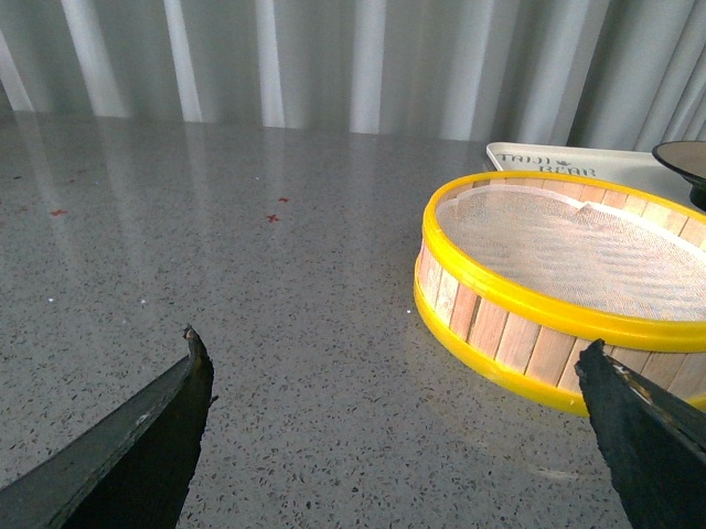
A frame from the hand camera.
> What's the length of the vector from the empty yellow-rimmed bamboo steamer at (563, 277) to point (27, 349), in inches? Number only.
14.1
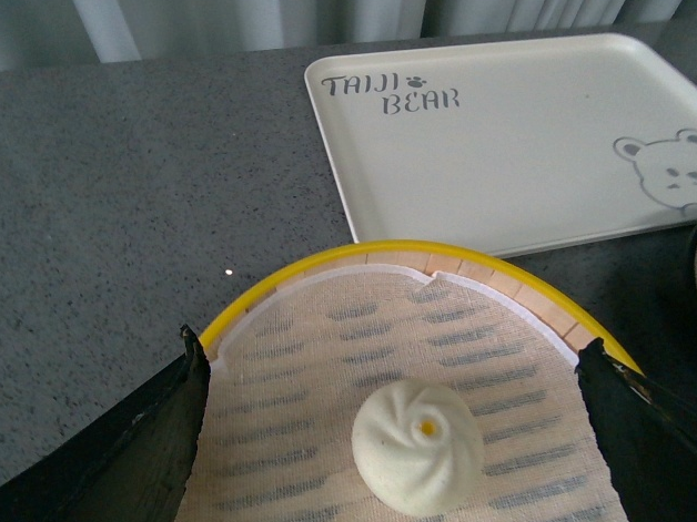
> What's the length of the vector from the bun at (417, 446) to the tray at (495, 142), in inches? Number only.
12.0
